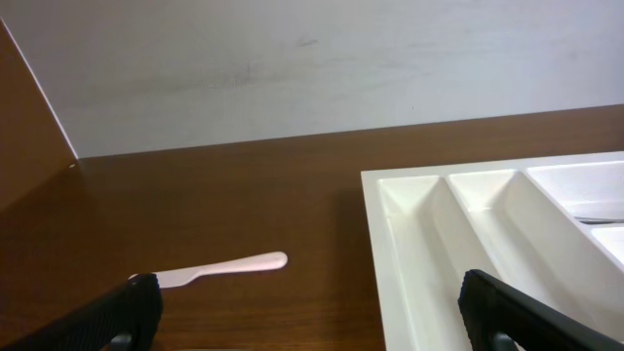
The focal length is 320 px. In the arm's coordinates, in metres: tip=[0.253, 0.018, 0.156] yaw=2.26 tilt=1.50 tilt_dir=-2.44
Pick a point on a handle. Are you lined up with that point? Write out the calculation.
Handle: pixel (267, 261)
Where the gripper would land if it went straight down: below the picture
Gap right in the picture ≈ -0.067 m
Gap up in the picture ≈ 0.177 m
Picture right, in the arm's axes = (cos(yaw), sin(yaw)) = (cos(2.26), sin(2.26)) = (-0.636, 0.772)
Picture up, in the arm's axes = (-sin(yaw), cos(yaw)) = (-0.772, -0.636)
Move = gap right · picture right + gap up · picture up = -0.067 · (-0.636, 0.772) + 0.177 · (-0.772, -0.636) = (-0.094, -0.164) m
Target = tip + move = (0.253, 0.018) + (-0.094, -0.164) = (0.159, -0.146) m
Length of the move = √((-0.094)² + (-0.164)²) = 0.189 m
Lined up (within 0.02 m)? 0.189 ≥ 0.02, so no
